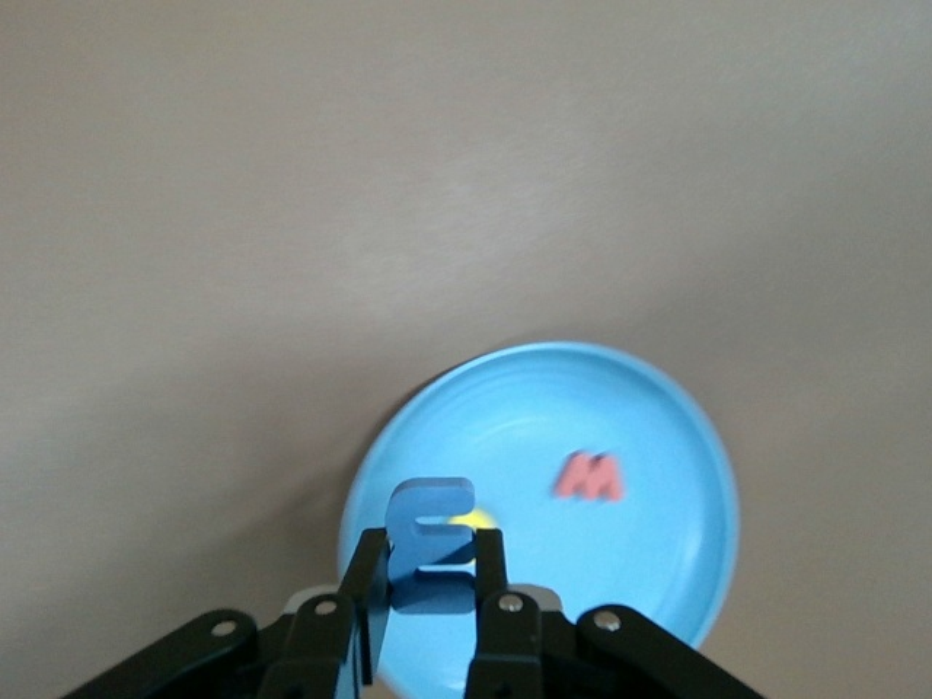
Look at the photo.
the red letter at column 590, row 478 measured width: 2.9 cm
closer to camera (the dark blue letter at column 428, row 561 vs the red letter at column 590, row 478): the dark blue letter
